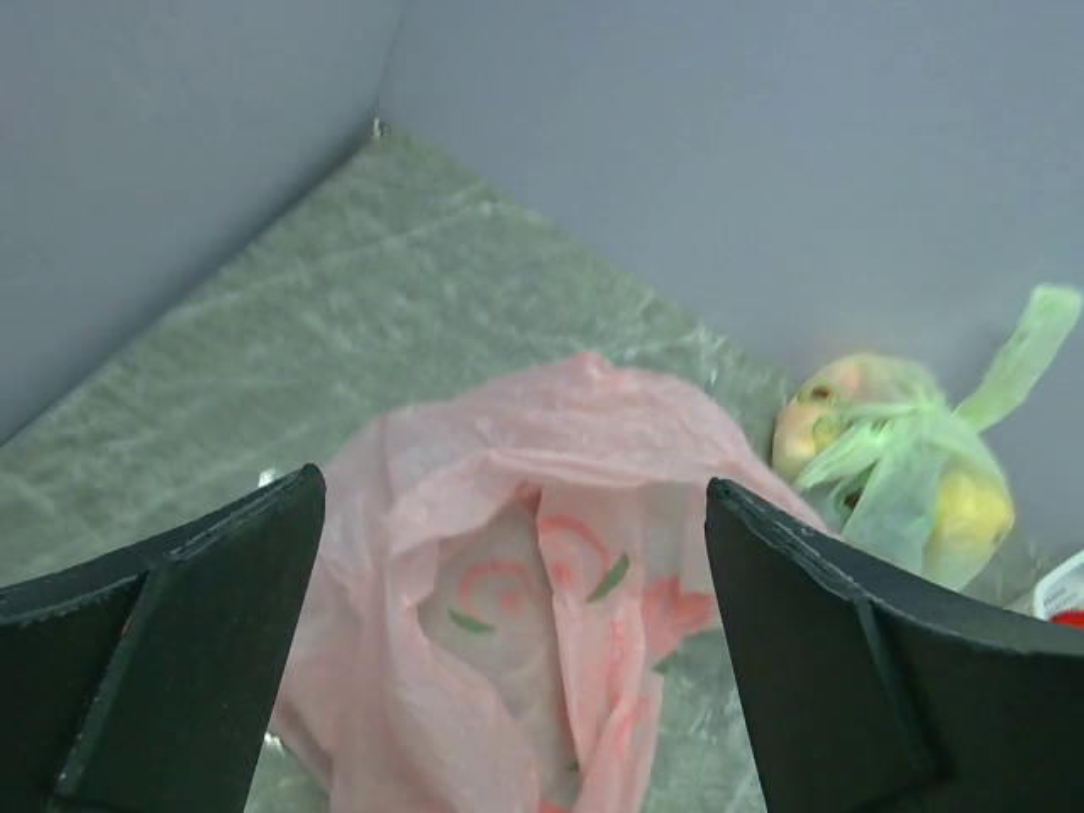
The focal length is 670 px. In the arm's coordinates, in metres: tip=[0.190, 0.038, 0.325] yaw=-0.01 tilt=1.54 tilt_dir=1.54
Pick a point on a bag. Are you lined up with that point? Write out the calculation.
Bag: at (542, 629)
Spot straight below the gripper: (290, 737)
Offset right in the image: about 0.161 m
Offset up in the image: about 0.092 m
Image right, in the arm's axes = (cos(yaw), sin(yaw)) = (cos(-0.01), sin(-0.01)) = (1.000, -0.010)
Image up, in the arm's axes = (-sin(yaw), cos(yaw)) = (0.010, 1.000)
Move = offset right * image right + offset up * image up = 0.161 * (1.000, -0.010) + 0.092 * (0.010, 1.000) = (0.162, 0.090) m
Target = tip + move = (0.190, 0.038) + (0.162, 0.090) = (0.352, 0.128) m
Distance to move = sqrt(0.162^2 + 0.090^2) = 0.185 m
Lined up (within 0.02 m)? 0.185 >= 0.02, so no
